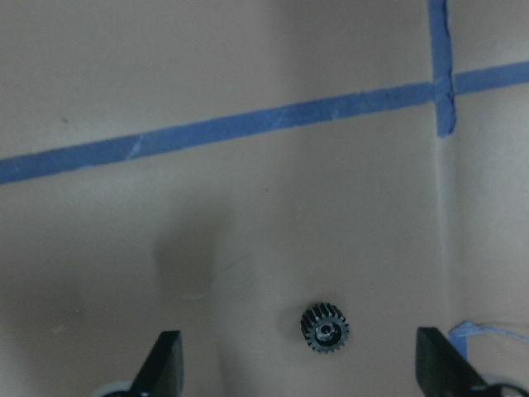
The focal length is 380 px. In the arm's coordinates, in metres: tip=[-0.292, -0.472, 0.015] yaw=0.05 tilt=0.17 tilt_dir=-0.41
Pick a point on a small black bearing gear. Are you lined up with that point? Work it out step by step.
Small black bearing gear: pixel (324, 324)
Going straight down, the gripper lands at: (284, 308)
Offset right in the image ≈ 0.019 m
Offset up in the image ≈ -0.007 m
Image right, in the arm's axes = (cos(yaw), sin(yaw)) = (cos(0.05), sin(0.05)) = (0.999, 0.050)
Image up, in the arm's axes = (-sin(yaw), cos(yaw)) = (-0.050, 0.999)
Move = offset right × image right + offset up × image up = 0.019 × (0.999, 0.050) + (-0.007) × (-0.050, 0.999) = (0.019, -0.006) m
Target = tip + move = (-0.292, -0.472) + (0.019, -0.006) = (-0.273, -0.478) m
Length of the move = √(0.019² + (-0.006)²) = 0.01992 m
Lined up (within 0.02 m)? 0.01992 < 0.02, so yes
